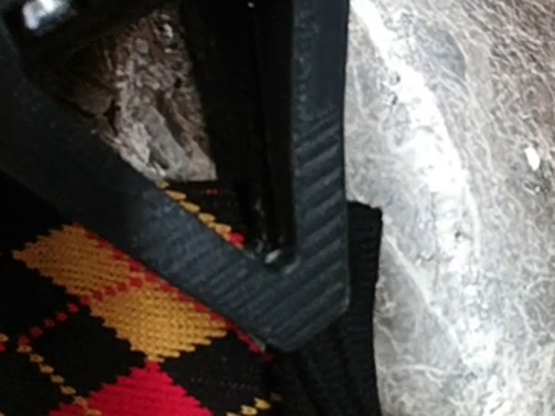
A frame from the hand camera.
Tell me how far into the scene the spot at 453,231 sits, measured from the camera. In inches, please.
4 inches

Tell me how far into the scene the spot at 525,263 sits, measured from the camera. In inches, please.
4 inches

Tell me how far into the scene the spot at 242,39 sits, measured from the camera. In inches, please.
3 inches

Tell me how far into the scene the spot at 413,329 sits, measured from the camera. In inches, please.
4 inches

